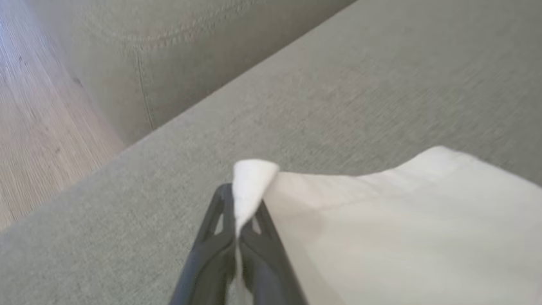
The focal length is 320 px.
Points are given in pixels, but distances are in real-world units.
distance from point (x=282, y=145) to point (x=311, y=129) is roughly 19 millimeters
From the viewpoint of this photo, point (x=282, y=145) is 175 millimeters away.
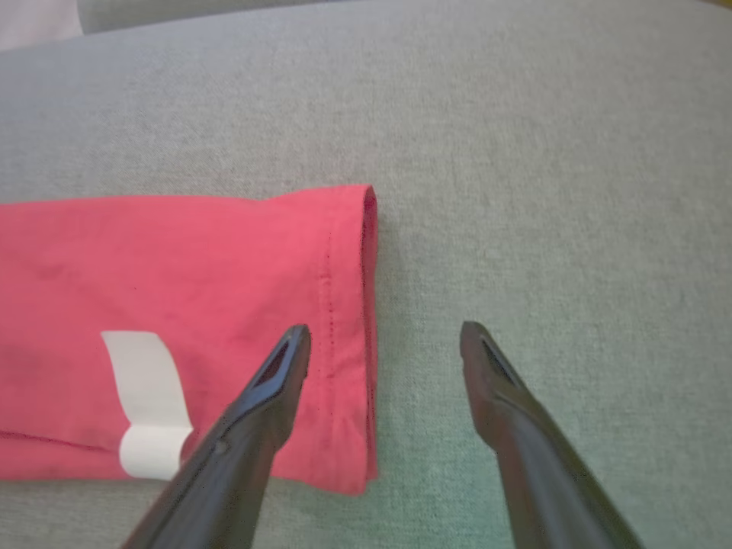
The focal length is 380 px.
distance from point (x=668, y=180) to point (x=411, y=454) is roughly 177 millimeters
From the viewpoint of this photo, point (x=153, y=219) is 179 millimeters away.
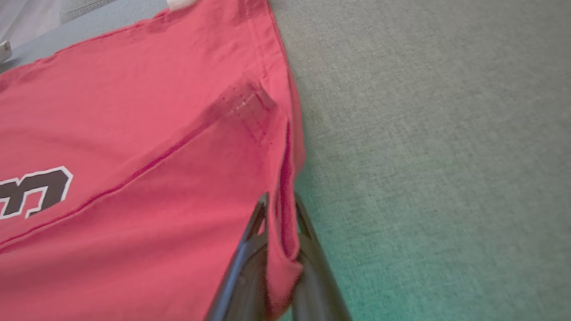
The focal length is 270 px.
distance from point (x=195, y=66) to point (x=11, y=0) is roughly 2590 millimeters
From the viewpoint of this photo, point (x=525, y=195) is 115 millimeters away.
